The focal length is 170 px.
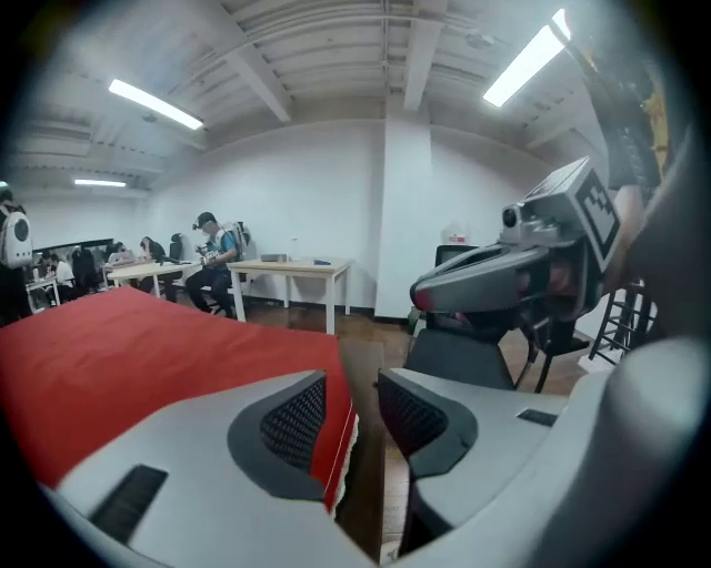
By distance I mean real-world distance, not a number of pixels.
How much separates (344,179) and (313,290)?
1494mm

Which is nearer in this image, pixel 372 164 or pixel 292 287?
pixel 372 164

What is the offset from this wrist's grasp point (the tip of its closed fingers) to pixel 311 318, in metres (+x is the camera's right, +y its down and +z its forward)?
(-0.528, 0.397, 1.874)

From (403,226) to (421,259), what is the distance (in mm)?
427

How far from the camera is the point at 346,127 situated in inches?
66.00

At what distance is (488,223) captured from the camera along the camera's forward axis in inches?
70.49

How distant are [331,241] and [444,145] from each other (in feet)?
6.330

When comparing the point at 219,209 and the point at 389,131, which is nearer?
the point at 389,131

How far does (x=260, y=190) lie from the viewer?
6.432ft

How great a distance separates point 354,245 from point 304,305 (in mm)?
1077

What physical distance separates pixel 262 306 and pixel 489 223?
3.299 meters

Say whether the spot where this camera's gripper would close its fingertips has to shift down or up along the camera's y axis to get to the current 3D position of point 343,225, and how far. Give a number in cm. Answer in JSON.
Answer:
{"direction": "up", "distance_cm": 75.3}

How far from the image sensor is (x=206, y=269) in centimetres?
151.7

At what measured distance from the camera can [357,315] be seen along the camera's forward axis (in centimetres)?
210.6

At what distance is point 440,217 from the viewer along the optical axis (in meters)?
1.844

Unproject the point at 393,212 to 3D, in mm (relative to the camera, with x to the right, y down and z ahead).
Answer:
(424, -751, 1703)

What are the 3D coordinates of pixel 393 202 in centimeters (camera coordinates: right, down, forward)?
(42.3, -85.7, 167.6)

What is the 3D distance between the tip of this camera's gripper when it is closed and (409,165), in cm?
205.4

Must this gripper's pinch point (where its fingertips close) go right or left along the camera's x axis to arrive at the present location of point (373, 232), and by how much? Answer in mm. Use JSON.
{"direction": "right", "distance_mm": 230}

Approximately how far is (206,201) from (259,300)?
1888 millimetres

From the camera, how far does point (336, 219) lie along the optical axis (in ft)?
6.568

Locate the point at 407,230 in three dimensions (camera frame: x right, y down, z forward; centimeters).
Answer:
(57.9, -57.1, 175.2)

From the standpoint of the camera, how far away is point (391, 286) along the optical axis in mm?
1909

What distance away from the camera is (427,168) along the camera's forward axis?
155.8cm
